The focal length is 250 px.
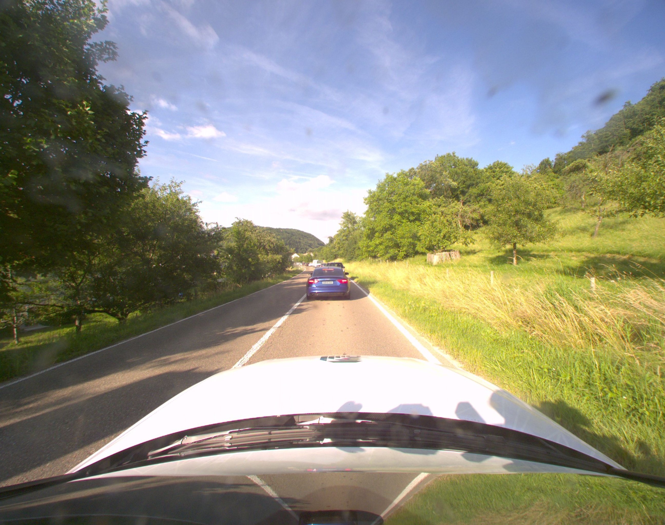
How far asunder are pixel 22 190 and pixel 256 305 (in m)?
6.22

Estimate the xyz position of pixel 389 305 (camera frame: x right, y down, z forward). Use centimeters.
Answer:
(175, 149, 835)

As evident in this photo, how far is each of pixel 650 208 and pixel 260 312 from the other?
1091 centimetres

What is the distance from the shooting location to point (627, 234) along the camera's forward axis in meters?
15.9

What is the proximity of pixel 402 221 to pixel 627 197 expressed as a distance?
25.5m

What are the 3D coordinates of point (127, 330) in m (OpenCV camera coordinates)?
(-4.66, 1.51, 5.53)

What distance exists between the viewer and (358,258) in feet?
185

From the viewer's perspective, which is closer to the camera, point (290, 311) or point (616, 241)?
point (290, 311)

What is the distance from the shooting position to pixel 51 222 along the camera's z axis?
17.9 ft

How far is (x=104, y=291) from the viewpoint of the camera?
8.17 metres

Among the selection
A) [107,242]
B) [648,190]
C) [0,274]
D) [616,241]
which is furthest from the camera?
[616,241]

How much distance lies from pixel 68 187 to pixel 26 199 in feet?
2.93

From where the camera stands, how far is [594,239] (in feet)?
53.9

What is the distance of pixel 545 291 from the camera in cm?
523

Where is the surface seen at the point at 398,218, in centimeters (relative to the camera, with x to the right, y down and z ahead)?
(765, -531, 3110)

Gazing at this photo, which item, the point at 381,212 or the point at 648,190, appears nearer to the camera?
the point at 648,190

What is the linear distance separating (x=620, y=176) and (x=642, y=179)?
1.45ft

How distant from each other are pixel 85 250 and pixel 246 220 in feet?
92.6

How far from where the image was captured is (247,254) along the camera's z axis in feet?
66.7

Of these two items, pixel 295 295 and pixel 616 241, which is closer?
pixel 295 295

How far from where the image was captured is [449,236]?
21.8m

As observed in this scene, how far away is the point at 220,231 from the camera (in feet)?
44.5

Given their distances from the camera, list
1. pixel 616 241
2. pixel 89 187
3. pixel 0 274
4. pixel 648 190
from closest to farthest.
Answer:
pixel 0 274, pixel 89 187, pixel 648 190, pixel 616 241
